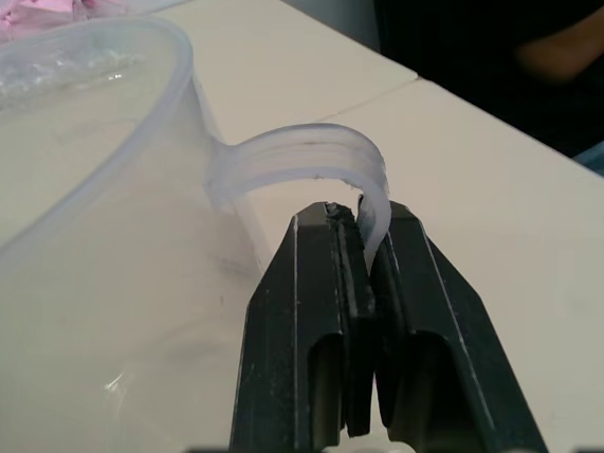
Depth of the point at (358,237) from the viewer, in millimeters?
Depth: 70 millimeters.
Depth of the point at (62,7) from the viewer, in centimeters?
51.5 centimeters.
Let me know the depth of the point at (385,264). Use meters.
The depth is 0.064 meters.
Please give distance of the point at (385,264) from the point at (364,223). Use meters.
0.009 meters or so.
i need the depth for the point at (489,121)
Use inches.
About 10.7 inches from the camera.
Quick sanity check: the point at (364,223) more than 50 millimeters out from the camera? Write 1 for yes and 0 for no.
1
